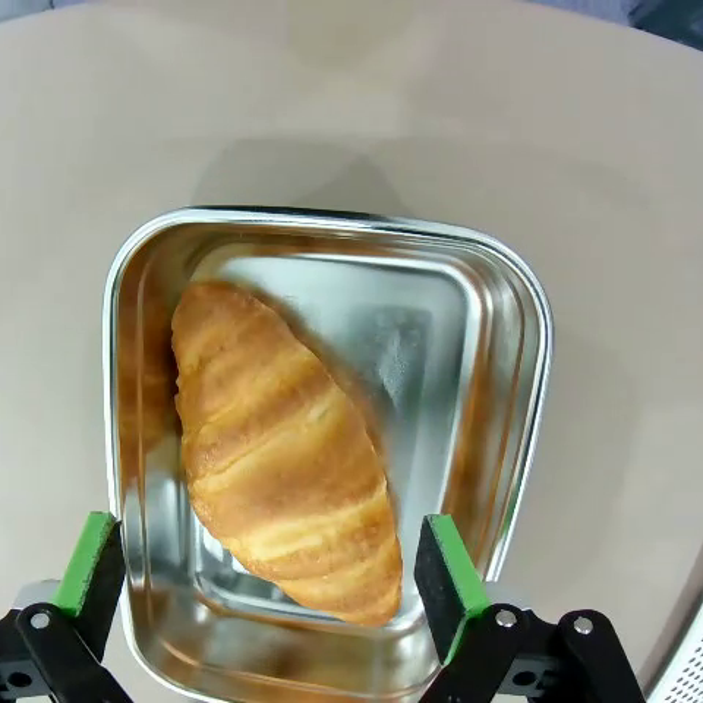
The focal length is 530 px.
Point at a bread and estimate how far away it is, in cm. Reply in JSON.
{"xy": [284, 445], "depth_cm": 16.3}
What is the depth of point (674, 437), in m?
0.173
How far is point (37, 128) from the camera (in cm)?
19.5
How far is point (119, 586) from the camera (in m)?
0.119
